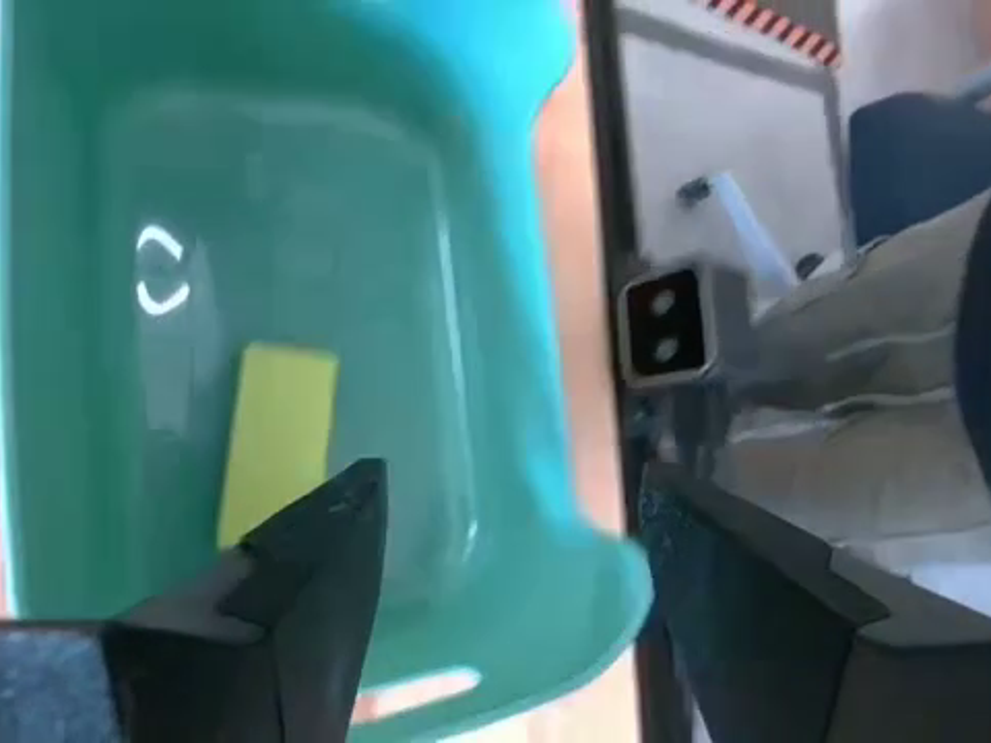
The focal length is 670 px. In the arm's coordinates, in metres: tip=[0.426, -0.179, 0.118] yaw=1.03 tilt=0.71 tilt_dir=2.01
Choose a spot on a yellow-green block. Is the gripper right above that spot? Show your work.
Yellow-green block: pixel (275, 442)
Where the gripper would land: (330, 513)
Offset right in the image ≈ -0.022 m
Offset up in the image ≈ 0.021 m
Image right, in the arm's axes = (cos(yaw), sin(yaw)) = (cos(1.03), sin(1.03)) = (0.515, 0.857)
Image up, in the arm's axes = (-sin(yaw), cos(yaw)) = (-0.857, 0.515)
Move = offset right * image right + offset up * image up = -0.022 * (0.515, 0.857) + 0.021 * (-0.857, 0.515) = (-0.029, -0.008) m
Target = tip + move = (0.426, -0.179) + (-0.029, -0.008) = (0.397, -0.187) m
Length of the move = sqrt((-0.029)^2 + (-0.008)^2) = 0.030 m
Lined up (within 0.02 m)? 0.030 >= 0.02, so no
